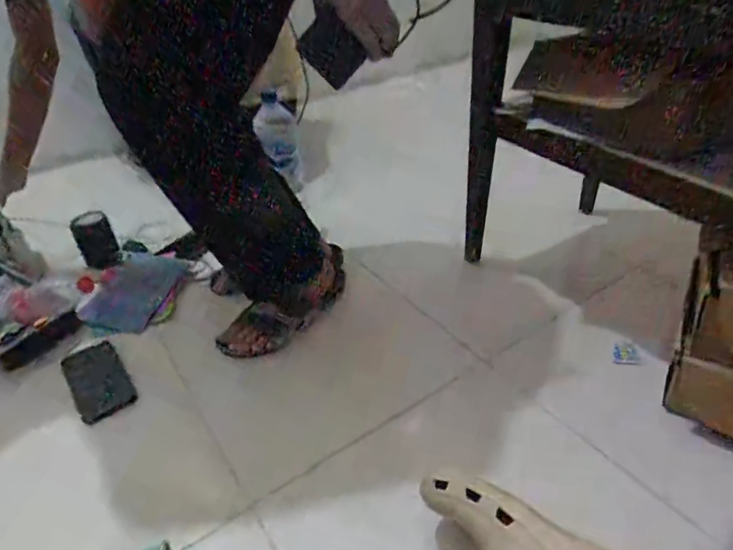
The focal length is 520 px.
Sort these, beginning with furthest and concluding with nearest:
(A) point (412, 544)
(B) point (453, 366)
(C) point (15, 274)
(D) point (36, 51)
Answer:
(C) point (15, 274)
(D) point (36, 51)
(B) point (453, 366)
(A) point (412, 544)

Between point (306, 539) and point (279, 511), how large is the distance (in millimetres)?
46

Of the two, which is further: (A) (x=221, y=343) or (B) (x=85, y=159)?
(B) (x=85, y=159)

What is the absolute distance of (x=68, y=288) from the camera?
100.4 centimetres

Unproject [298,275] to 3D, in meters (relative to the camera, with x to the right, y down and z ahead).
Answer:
(-0.117, 0.001, 0.897)

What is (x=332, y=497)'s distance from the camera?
65.3 cm

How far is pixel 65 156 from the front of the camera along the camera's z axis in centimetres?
106.5

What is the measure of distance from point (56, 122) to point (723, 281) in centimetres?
115.3

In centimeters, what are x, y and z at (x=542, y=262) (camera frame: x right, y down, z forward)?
(35.2, -2.5, 103.4)

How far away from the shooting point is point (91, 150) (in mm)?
1065

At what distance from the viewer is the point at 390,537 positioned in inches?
24.80

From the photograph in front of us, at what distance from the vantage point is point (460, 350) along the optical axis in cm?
83.9

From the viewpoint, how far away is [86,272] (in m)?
1.16

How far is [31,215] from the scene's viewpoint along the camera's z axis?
3.636 feet

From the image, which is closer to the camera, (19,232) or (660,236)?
(660,236)

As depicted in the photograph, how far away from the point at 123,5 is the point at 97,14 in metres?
0.08

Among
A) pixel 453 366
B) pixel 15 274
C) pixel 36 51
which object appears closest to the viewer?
pixel 453 366

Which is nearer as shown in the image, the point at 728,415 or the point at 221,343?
the point at 728,415

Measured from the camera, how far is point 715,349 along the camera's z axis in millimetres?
637

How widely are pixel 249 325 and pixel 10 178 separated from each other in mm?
643

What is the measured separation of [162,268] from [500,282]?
0.70m

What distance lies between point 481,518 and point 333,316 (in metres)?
0.46

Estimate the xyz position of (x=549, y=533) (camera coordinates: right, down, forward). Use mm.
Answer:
(173, 245, 492)
